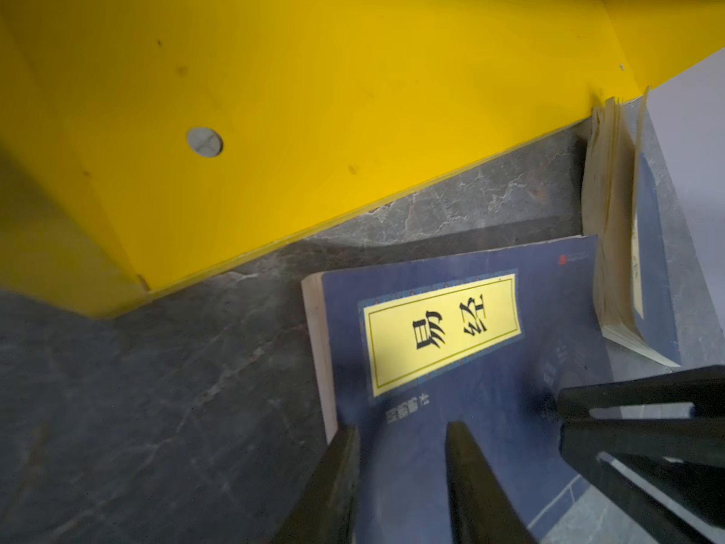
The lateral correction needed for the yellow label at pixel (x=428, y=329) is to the right.
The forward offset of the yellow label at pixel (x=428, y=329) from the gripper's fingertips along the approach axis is 3.8 cm.
